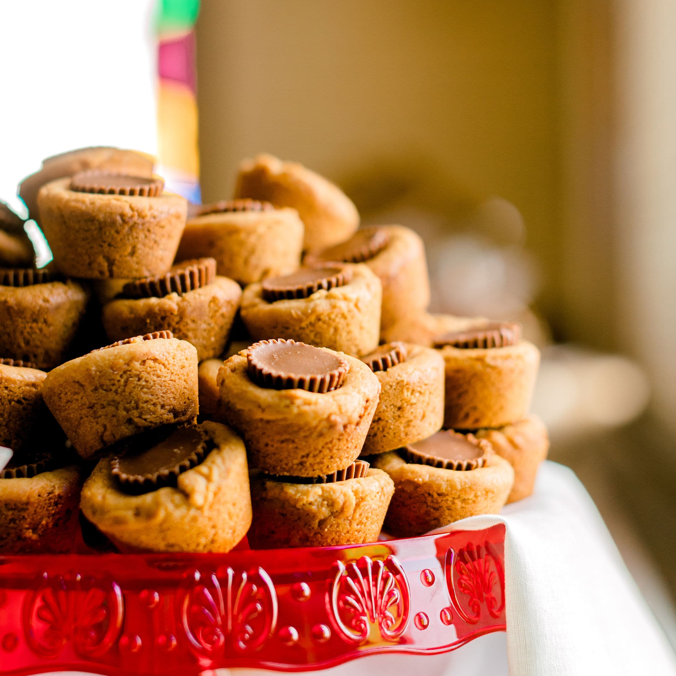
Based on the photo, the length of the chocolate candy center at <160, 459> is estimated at 2.7 centimeters.
